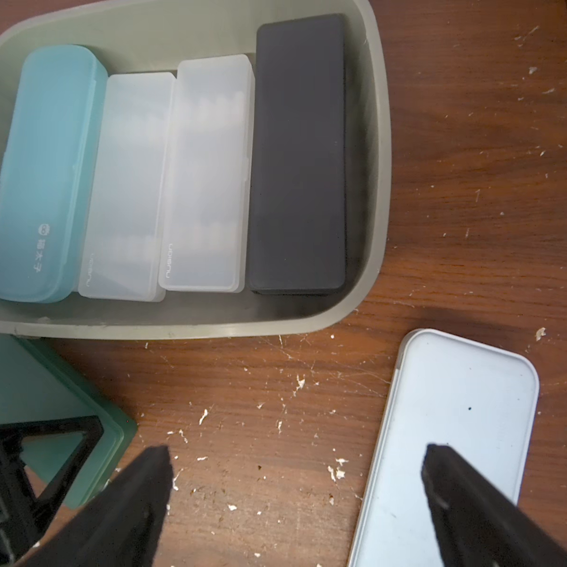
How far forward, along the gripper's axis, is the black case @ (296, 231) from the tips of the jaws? 164 mm more.
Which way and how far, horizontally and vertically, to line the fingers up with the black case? Slide 10 mm to the right and 16 mm up.
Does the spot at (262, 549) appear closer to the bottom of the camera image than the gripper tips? Yes.
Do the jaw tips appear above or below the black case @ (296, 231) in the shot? The jaw tips appear below the black case @ (296, 231) in the shot.
